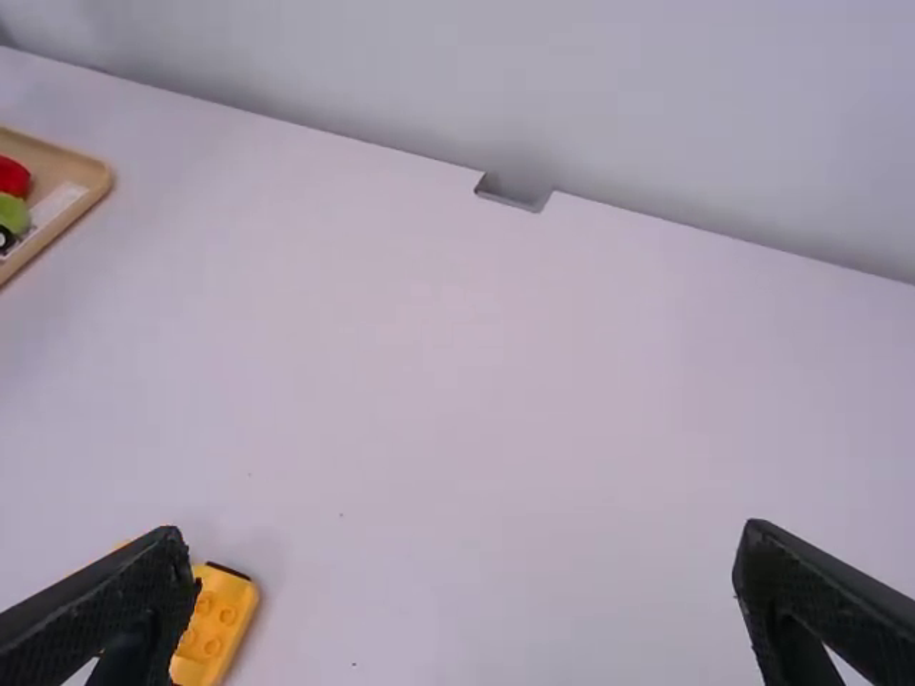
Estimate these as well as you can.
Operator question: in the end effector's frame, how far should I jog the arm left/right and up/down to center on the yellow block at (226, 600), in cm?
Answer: 12.9 centimetres to the left, 18.5 centimetres down
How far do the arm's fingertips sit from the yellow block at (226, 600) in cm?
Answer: 26.7 centimetres
